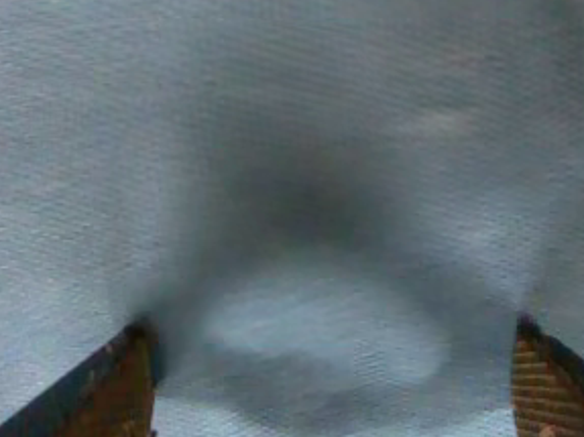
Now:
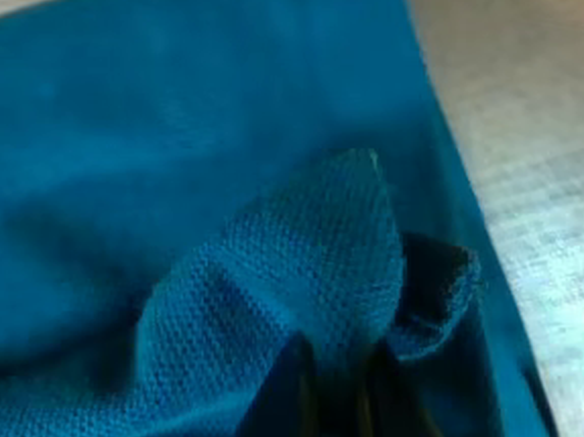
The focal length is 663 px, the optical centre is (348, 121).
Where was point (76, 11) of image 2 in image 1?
out of view
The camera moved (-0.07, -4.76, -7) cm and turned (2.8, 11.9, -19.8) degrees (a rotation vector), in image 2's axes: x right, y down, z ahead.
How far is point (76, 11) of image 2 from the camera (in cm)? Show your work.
In image 1: out of view, so can't triangulate
Estimated depth ≈ 13.1 cm
